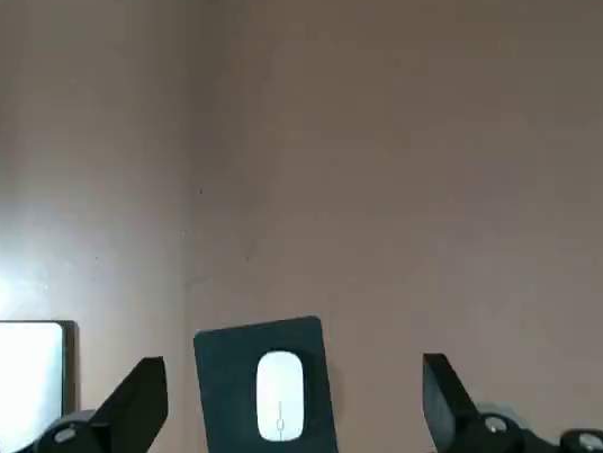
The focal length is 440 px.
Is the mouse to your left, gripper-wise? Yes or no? Yes.
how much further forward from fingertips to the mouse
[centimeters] Approximately 33.8 centimeters.
